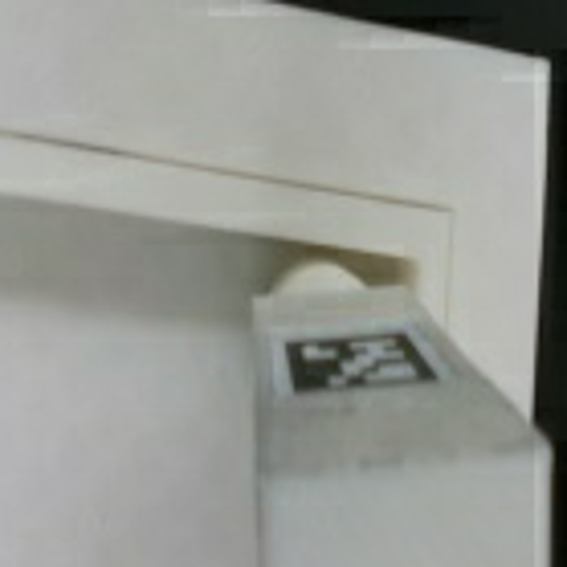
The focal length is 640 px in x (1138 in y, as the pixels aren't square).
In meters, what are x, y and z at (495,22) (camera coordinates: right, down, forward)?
(0.054, -0.038, 0.162)

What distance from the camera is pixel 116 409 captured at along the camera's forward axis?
0.16m

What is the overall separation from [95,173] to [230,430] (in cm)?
4.9

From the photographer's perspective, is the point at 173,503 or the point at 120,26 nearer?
the point at 120,26

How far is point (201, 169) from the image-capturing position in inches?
5.18

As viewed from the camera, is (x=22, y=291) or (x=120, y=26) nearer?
(x=120, y=26)

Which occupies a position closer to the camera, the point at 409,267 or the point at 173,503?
the point at 409,267

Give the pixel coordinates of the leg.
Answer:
(393, 528)

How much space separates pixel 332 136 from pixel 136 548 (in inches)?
2.97

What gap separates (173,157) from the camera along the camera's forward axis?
0.431 ft

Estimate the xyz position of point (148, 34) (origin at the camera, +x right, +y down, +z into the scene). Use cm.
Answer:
(-2.6, -2.7, 13.0)

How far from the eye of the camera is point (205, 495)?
16.0 cm

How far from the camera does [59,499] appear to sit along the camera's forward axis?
0.16 meters

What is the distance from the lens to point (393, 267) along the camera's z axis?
0.14 meters

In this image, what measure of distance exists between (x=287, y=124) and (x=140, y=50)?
0.03 meters

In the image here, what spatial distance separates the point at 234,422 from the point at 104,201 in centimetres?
4.6

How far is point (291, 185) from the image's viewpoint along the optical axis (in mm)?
132

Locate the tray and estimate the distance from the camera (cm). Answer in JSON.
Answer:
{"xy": [128, 263], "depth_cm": 15.8}

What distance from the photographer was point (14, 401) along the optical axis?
15.8 cm
